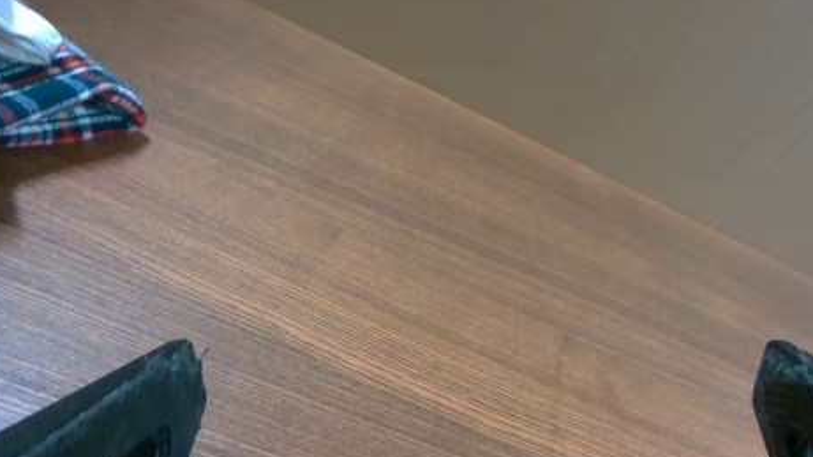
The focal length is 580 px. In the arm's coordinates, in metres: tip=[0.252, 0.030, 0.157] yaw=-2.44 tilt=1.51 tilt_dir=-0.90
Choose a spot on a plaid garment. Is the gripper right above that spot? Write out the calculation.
Plaid garment: pixel (66, 104)
Where the gripper would land: below the picture
Error right in the picture ~ -0.190 m
Error up in the picture ~ 0.226 m
Picture right, in the arm's axes = (cos(yaw), sin(yaw)) = (cos(-2.44), sin(-2.44)) = (-0.764, -0.645)
Picture up, in the arm's axes = (-sin(yaw), cos(yaw)) = (0.645, -0.764)
Move = error right * picture right + error up * picture up = -0.190 * (-0.764, -0.645) + 0.226 * (0.645, -0.764) = (0.291, -0.050) m
Target = tip + move = (0.252, 0.030) + (0.291, -0.050) = (0.543, -0.020) m
Distance to move = sqrt(0.291**2 + (-0.050)**2) = 0.295 m
Lined up (within 0.02 m)? 0.295 >= 0.02, so no
